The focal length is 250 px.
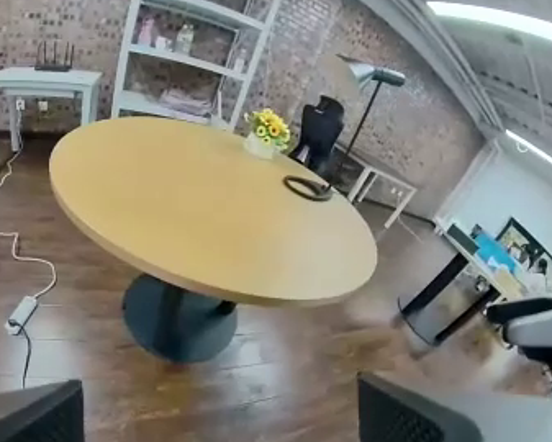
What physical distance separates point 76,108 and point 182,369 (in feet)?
9.287

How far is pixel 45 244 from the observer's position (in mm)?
1044

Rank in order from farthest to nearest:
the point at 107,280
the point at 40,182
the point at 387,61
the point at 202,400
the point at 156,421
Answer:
the point at 387,61 > the point at 40,182 > the point at 107,280 > the point at 202,400 > the point at 156,421

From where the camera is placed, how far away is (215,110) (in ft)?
8.590

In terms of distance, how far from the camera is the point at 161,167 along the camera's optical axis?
0.627 metres

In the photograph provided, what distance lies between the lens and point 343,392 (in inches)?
47.37

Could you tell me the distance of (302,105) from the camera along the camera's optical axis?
3271 mm

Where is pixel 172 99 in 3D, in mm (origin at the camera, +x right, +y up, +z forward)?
(-830, 1080, 1931)

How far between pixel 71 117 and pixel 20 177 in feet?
3.497

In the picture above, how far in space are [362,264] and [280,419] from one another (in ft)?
2.747

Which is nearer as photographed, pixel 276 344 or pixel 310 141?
pixel 276 344

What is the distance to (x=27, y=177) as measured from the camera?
4.639ft

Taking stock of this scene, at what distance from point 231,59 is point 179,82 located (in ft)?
2.005

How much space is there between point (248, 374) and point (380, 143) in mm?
4375

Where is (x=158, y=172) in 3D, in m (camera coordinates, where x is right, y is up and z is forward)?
(-0.300, 0.135, 0.597)

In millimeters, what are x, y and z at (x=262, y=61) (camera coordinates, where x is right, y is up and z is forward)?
(-80, 1846, 2697)

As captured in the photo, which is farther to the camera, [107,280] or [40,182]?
[40,182]

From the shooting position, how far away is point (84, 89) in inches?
53.37

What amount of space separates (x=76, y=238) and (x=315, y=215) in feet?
4.593

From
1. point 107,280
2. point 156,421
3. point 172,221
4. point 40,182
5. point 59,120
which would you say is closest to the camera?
point 172,221

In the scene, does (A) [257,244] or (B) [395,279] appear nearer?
(A) [257,244]

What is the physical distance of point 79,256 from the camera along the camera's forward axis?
111.2cm

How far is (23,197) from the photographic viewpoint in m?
1.237
